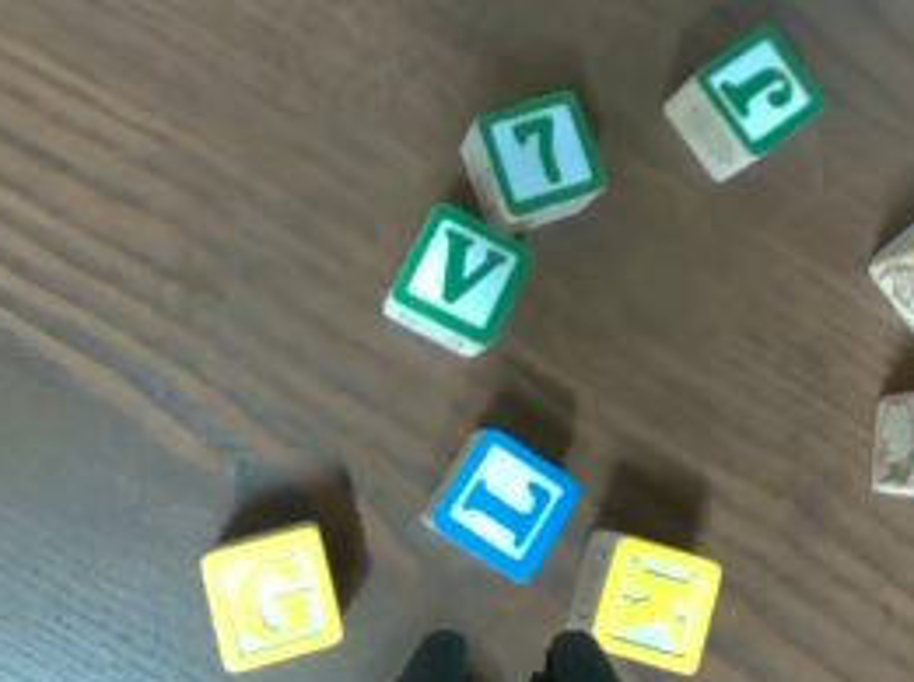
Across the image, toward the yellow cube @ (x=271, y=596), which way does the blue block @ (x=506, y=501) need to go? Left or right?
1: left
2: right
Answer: 1
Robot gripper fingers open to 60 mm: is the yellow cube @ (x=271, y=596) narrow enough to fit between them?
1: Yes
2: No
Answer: 1
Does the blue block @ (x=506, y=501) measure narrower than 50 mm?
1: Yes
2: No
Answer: 1
